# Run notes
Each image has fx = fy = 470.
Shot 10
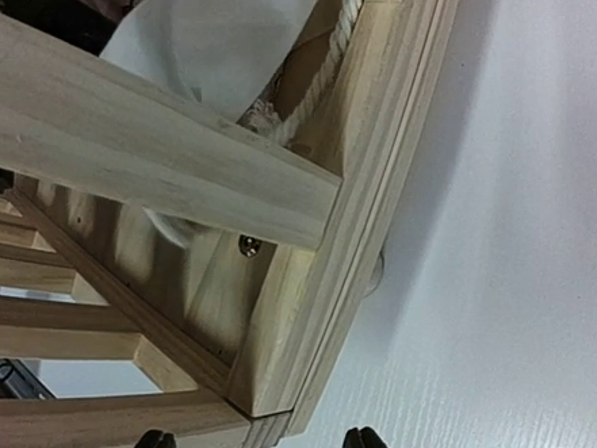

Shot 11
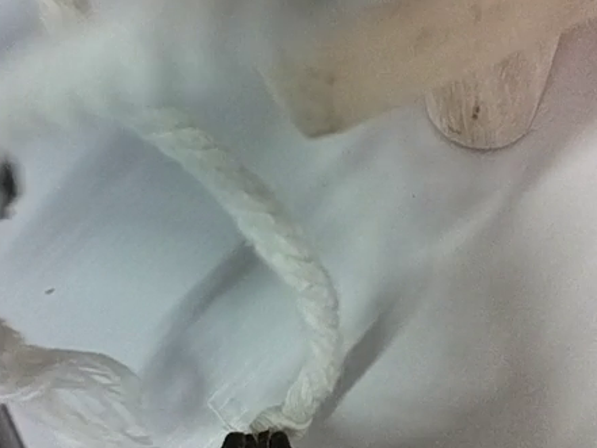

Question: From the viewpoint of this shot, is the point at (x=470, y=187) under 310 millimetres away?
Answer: yes

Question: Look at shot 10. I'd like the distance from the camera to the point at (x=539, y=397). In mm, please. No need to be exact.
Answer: 201

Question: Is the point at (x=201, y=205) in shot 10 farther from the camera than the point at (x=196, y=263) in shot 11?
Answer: no

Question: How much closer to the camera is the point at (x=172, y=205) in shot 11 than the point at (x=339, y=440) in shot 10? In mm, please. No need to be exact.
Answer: 103

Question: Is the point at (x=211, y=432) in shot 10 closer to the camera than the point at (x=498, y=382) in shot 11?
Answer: no

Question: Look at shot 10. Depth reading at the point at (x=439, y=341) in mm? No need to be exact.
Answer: 239

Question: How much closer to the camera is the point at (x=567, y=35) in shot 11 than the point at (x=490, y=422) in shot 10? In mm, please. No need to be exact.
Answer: 60

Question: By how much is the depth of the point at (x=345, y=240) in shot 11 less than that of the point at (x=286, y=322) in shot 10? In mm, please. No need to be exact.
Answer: 24

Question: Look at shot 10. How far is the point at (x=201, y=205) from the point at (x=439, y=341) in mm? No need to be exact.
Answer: 175

